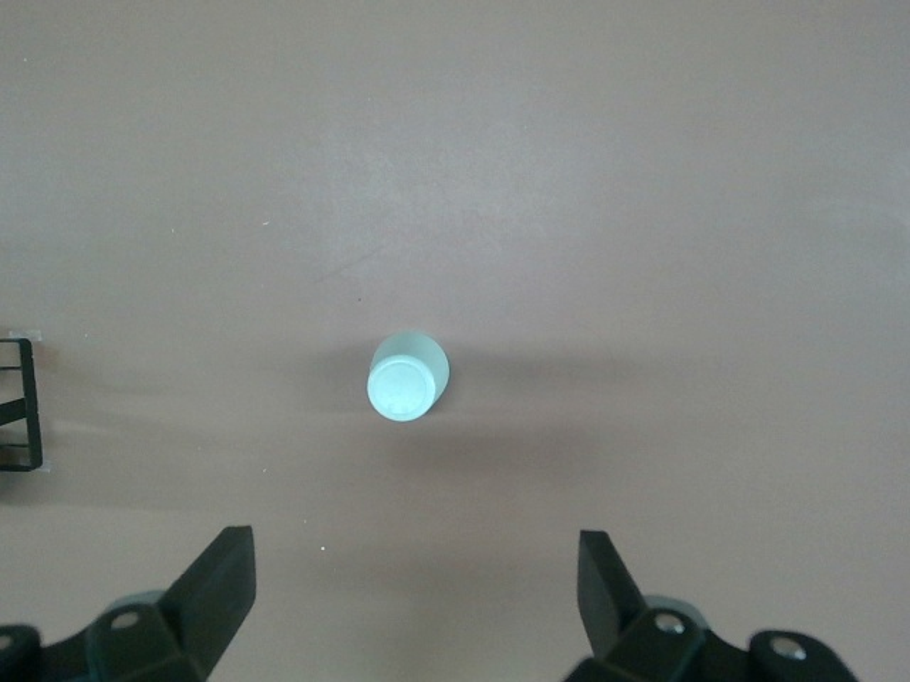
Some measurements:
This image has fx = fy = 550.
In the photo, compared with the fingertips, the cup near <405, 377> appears higher.
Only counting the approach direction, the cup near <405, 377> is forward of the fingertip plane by 28.5 cm.
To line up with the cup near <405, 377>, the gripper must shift left.
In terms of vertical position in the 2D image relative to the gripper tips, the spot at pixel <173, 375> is further up.
